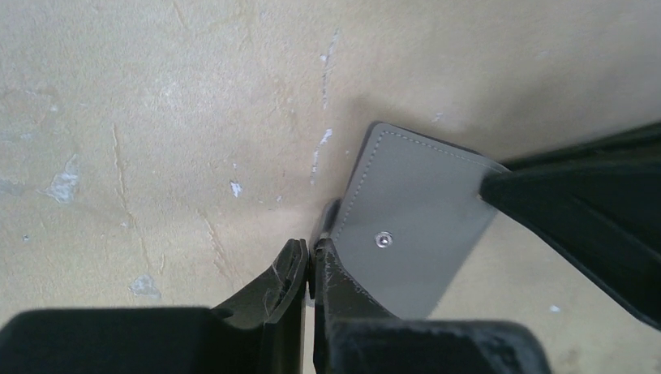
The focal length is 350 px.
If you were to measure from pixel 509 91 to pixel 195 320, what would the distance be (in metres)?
0.18

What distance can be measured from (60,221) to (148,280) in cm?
5.5

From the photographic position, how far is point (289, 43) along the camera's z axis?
6.13 inches

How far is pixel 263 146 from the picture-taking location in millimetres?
173

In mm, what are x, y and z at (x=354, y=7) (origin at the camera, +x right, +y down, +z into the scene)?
(10, -78, 151)

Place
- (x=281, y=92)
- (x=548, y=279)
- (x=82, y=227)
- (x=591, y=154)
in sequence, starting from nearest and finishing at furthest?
1. (x=591, y=154)
2. (x=281, y=92)
3. (x=82, y=227)
4. (x=548, y=279)

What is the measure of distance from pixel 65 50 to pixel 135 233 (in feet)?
0.30

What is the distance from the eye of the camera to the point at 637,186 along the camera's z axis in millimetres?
117

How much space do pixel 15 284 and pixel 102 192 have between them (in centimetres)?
8.4

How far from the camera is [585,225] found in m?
0.14

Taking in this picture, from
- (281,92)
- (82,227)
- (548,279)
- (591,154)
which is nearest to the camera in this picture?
(591,154)

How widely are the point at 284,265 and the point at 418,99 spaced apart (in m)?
0.11

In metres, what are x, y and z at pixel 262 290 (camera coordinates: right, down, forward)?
(-0.017, 0.026, 0.087)

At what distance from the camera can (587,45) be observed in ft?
0.53

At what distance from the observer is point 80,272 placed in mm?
196

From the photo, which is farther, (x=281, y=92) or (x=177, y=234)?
(x=177, y=234)

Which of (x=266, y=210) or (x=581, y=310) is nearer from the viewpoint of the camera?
(x=266, y=210)

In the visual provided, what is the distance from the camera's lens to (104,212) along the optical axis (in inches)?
7.19

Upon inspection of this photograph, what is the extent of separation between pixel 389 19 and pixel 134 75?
4.65 inches

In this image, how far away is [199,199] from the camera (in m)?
0.18

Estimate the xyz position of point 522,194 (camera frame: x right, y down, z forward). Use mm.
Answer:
(84, 3, 151)

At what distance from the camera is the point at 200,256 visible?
0.20 meters

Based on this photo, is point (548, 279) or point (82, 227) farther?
point (548, 279)
